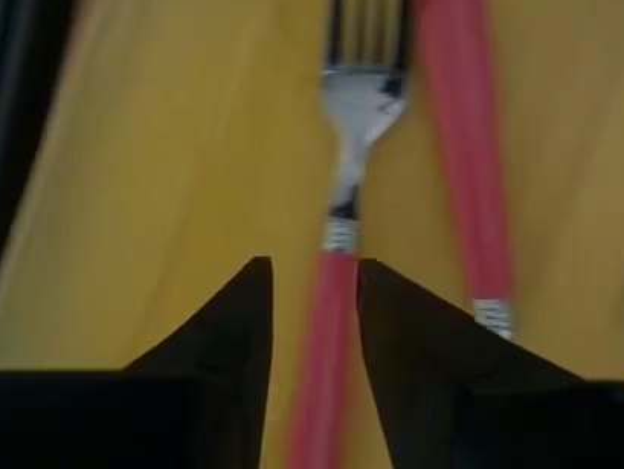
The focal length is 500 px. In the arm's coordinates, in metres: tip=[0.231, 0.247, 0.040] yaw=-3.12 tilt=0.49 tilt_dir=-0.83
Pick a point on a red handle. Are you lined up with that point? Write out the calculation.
Red handle: at (321, 385)
Spot straight below the gripper: (366, 262)
Error right in the image ≈ -0.013 m
Error up in the image ≈ -0.037 m
Image right, in the arm's axes = (cos(yaw), sin(yaw)) = (cos(-3.12), sin(-3.12)) = (-1.000, -0.022)
Image up, in the arm's axes = (-sin(yaw), cos(yaw)) = (0.022, -1.000)
Move = error right × image right + error up × image up = -0.013 × (-1.000, -0.022) + (-0.037) × (0.022, -1.000) = (0.012, 0.037) m
New position = tip + move = (0.231, 0.247) + (0.012, 0.037) = (0.243, 0.284) m
Distance to move = √(0.012² + 0.037²) = 0.039 m
Lined up (within 0.02 m)? 0.039 ≥ 0.02, so no
